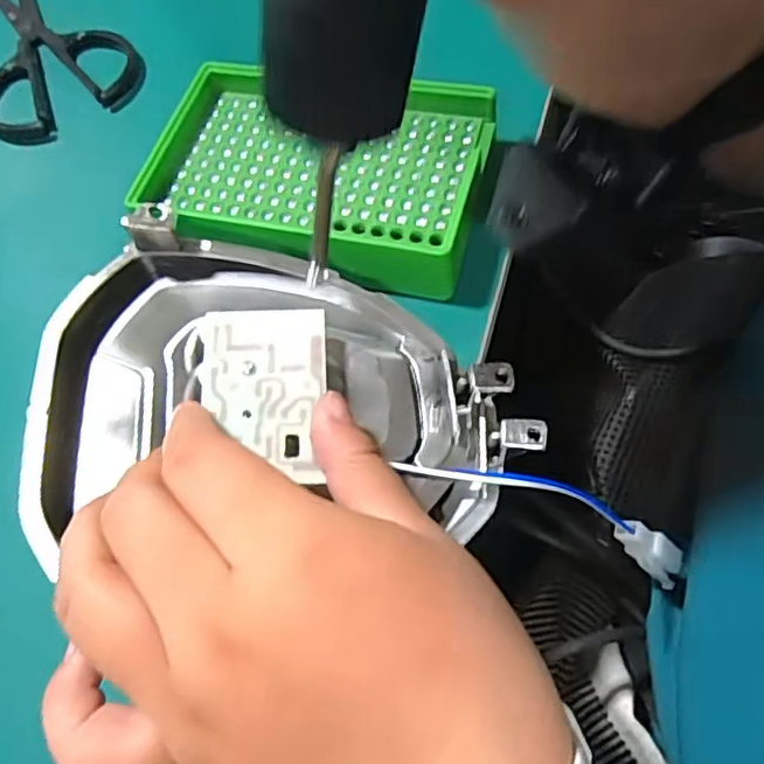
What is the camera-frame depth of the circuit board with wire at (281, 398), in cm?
22.8
